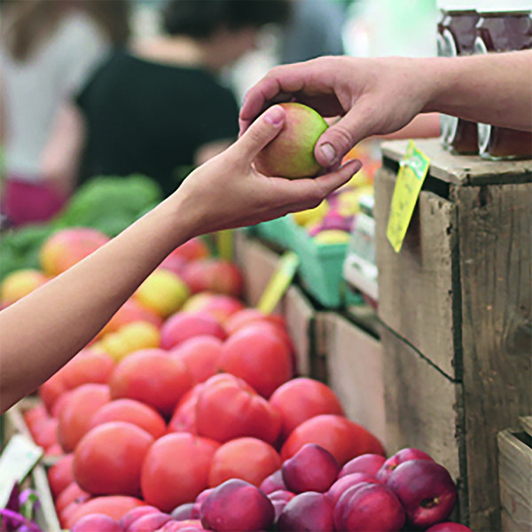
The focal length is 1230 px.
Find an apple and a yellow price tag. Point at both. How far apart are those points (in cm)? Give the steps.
Apple: pixel (293, 144), depth ≈ 97.5 cm
Yellow price tag: pixel (406, 193), depth ≈ 103.6 cm
Difference in the image plane ≈ 10.3 cm
Depth difference = 103.6 - 97.5 = 6.1 cm
Straight-line distance = √(difference in the image plane² + depth difference²) = √(10.3² + 6.1²) = 12.0 cm
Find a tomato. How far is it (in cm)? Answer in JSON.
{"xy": [332, 438], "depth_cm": 114.7}
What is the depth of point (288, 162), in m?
0.982
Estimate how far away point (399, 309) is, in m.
1.099
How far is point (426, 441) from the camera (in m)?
1.064
